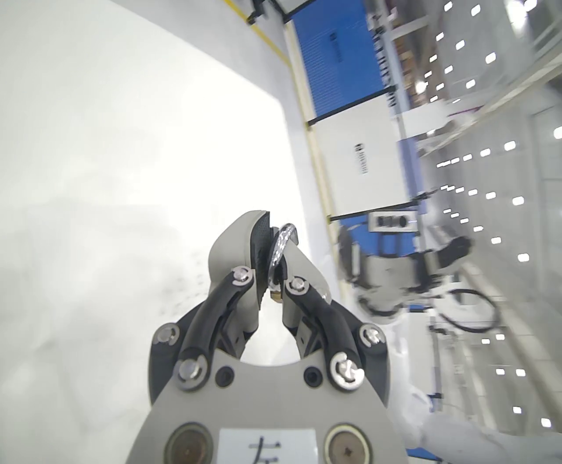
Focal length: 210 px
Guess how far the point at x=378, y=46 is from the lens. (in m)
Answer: About 2.286 m.
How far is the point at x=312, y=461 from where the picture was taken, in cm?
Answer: About 4.4 cm.
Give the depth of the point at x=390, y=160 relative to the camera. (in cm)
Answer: About 253.3 cm.
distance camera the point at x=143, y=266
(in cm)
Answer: About 22.7 cm.
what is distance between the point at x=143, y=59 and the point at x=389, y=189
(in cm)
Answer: About 289.0 cm.
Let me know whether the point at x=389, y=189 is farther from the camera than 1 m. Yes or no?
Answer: Yes.
